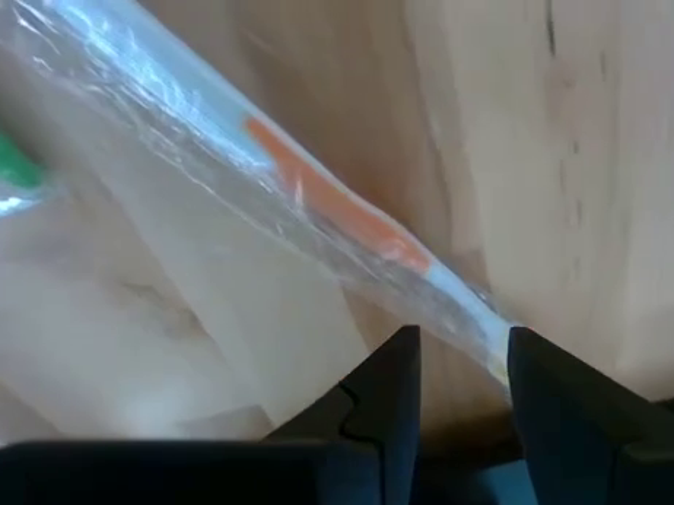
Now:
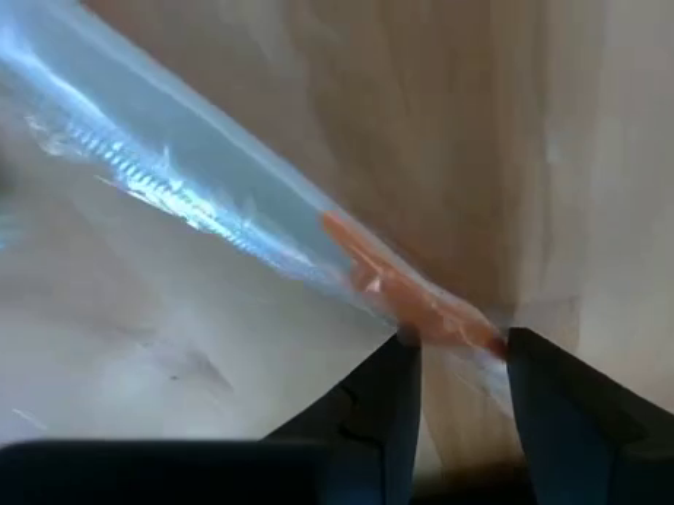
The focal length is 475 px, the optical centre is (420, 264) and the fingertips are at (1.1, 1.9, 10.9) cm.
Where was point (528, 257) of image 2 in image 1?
[433, 210]
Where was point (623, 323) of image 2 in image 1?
[525, 270]
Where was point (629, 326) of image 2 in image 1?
[530, 273]
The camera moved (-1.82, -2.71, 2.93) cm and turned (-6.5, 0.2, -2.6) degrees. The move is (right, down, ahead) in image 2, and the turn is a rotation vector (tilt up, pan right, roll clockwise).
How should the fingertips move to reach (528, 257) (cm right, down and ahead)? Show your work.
In image 1: (433, 210)
Lens distortion: small
With the camera's turn undone = (433, 210) rotated by (6.5, -0.2, 2.6) degrees = (435, 155)
Shift in y = 155 − 257 = -102 px
Pixels from centre = 155 − 264 = -109 px
Depth = (focal length × move down − pixels from centre × move ahead) / shift = (475 × (-2.71) − (-109) × 2.93) / (-102) = (-1287.25 − (-319.37)) / (-102) = -967.88 / (-102) = 9.5 cm
Right of the camera = (x − centre x) × depth / focal length = (528 − 420) × 9.5 / 475 = 2.2 cm
Down from the camera = (y − centre y) × depth / focal length = (257 − 264) × 9.5 / 475 = -0.1 cm
Offset = (right, down, depth) − fingertips = (2.2, -0.1, 9.5) − (1.1, 1.9, 10.9) = (1.1, -2.0, -1.4) cm
Would the fingertips close on that exact spot? no
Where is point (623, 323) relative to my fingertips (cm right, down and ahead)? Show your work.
In image 1: (525, 270)
Lens distortion: small
With the camera's turn undone = (525, 270) rotated by (6.5, -0.2, 2.6) degrees = (525, 221)
Shift in y = 221 − 323 = -102 px
Pixels from centre = 221 − 264 = -43 px
Depth = (focal length × move down − pixels from centre × move ahead) / shift = (475 × (-2.71) − (-43) × 2.93) / (-102) = (-1287.25 − (-125.99)) / (-102) = -1161.26 / (-102) = 11.4 cm
Right of the camera = (x − centre x) × depth / focal length = (623 − 420) × 11.4 / 475 = 4.9 cm
Down from the camera = (y − centre y) × depth / focal length = (323 − 264) × 11.4 / 475 = 1.4 cm
Offset = (right, down, depth) − fingertips = (4.9, 1.4, 11.4) − (1.1, 1.9, 10.9) = (3.8, -0.5, 0.5) cm
Would the fingertips close on that exact spot? maybe
